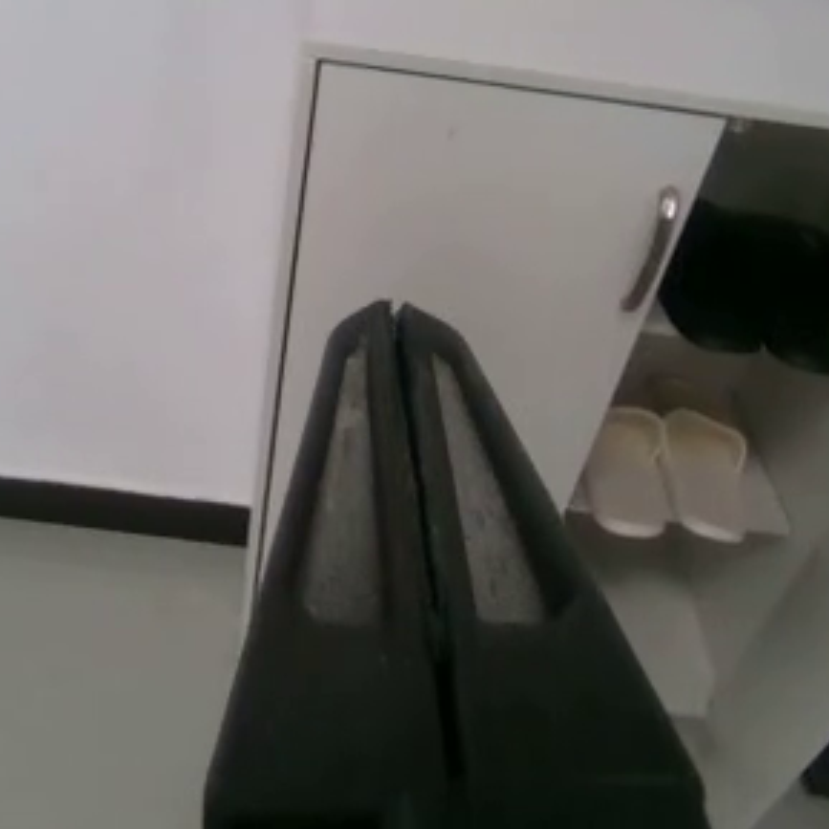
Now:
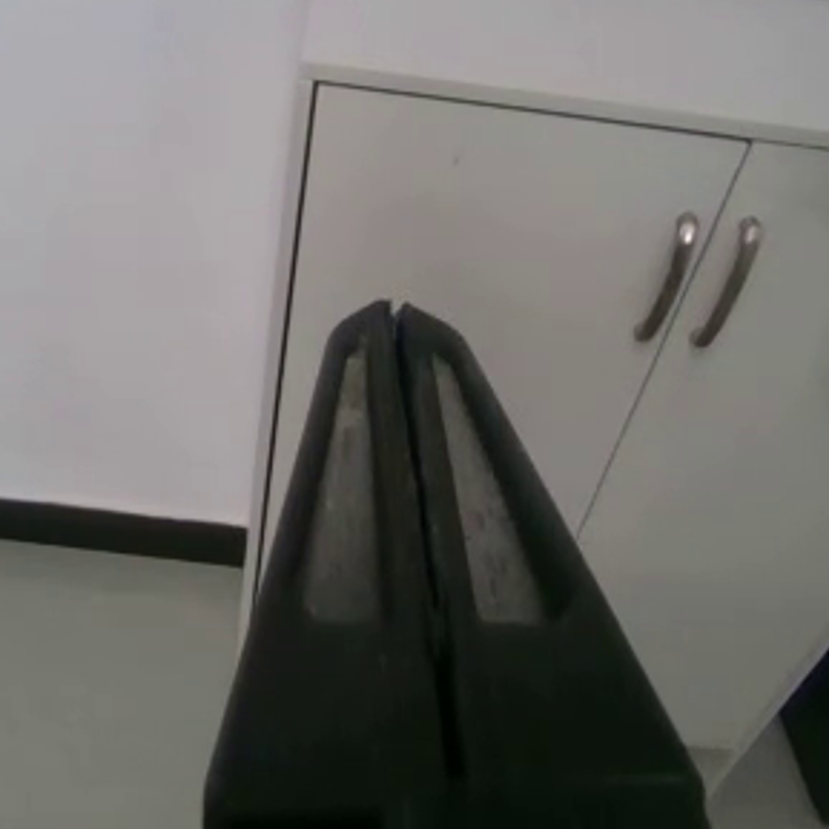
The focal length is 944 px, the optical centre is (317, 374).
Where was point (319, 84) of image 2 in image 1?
[322, 62]
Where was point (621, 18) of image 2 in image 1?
[610, 6]
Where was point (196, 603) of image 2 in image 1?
[200, 585]
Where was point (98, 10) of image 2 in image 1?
[112, 0]
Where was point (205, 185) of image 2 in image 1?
[212, 170]
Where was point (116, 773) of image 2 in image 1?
[123, 742]
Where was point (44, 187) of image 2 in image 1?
[58, 172]
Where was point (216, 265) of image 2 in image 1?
[223, 248]
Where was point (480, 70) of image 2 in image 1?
[474, 51]
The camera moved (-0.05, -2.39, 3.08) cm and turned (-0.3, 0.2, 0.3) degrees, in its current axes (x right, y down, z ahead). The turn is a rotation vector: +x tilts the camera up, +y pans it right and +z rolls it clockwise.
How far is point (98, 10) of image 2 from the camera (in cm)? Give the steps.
In image 1: (112, 0)
Lens distortion: small
With the camera's turn undone = (112, 0) rotated by (0.3, -0.2, -0.3) degrees = (106, -5)
Shift in y = -5 - 10 = -15 px
Pixels from centre = -5 - 374 = -379 px
Depth = (focal length * move down - pixels from centre * move ahead) / shift = (944 * (-2.39) - (-379) * 3.08) / (-15) = (-2256.16 - (-1167.32)) / (-15) = -1088.84 / (-15) = 72.6 cm
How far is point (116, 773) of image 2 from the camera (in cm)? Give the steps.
In image 1: (123, 742)
Lens distortion: small
With the camera's turn undone = (123, 742) rotated by (0.3, -0.2, -0.3) degrees = (122, 738)
Shift in y = 738 - 773 = -35 px
Pixels from centre = 738 - 374 = 364 px
Depth = (focal length * move down - pixels from centre * move ahead) / shift = (944 * (-2.39) - 364 * 3.08) / (-35) = (-2256.16 - 1121.12) / (-35) = -3377.28 / (-35) = 96.5 cm
